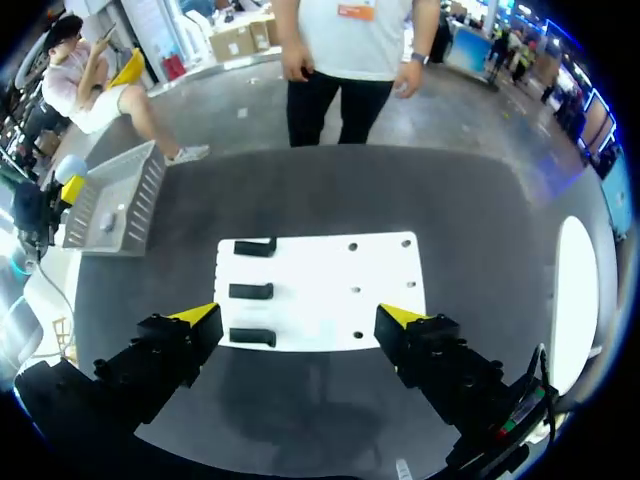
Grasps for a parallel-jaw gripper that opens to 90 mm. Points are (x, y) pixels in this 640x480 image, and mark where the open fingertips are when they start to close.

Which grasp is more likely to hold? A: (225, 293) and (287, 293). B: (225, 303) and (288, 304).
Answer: A

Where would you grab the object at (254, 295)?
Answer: [[254, 278], [255, 307]]

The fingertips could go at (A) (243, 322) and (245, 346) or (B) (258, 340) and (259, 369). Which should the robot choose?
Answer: A

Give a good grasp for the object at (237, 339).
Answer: [[254, 349], [256, 319]]

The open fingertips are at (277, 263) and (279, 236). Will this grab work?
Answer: Yes

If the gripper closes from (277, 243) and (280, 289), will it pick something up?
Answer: No

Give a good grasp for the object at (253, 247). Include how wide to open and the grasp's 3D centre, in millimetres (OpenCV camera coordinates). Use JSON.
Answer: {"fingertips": [[257, 264], [259, 237]], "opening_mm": 39, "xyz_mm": [-68, 24, 289]}

